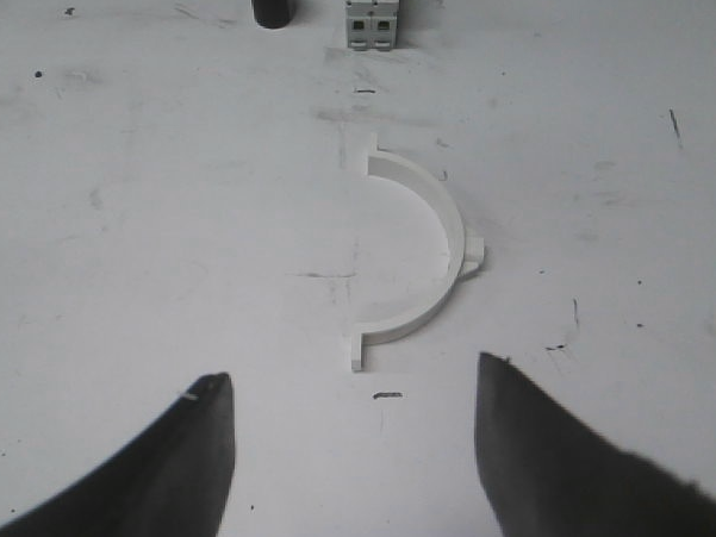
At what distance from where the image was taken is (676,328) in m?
0.338

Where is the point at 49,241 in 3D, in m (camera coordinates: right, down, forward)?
(-0.189, -0.017, 0.358)

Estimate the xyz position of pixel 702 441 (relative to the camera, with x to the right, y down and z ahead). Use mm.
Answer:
(178, 89, 311)

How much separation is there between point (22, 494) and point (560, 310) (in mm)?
302

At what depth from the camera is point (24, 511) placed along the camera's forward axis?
293 millimetres

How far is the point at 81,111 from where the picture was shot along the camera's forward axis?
0.402 meters

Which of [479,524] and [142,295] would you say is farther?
[142,295]

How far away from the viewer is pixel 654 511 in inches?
2.66

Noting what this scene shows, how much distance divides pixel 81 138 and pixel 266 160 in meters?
0.126

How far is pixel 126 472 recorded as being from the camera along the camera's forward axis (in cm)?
7.9

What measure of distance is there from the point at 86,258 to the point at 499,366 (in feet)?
1.008

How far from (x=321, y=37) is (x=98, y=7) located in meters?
0.175

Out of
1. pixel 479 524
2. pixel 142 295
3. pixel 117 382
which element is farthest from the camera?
pixel 142 295

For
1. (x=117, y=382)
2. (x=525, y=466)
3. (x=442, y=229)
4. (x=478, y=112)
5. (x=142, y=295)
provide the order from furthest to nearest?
(x=478, y=112) → (x=442, y=229) → (x=142, y=295) → (x=117, y=382) → (x=525, y=466)

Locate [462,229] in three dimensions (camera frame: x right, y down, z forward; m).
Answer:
(0.062, -0.023, 0.345)

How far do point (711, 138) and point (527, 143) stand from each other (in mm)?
123

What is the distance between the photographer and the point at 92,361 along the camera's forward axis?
326mm

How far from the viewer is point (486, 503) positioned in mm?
297

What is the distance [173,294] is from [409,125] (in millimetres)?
191

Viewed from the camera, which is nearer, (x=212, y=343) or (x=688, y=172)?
(x=212, y=343)

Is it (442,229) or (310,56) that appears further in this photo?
(310,56)

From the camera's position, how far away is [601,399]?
320 millimetres

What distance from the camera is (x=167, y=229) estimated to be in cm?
36.3
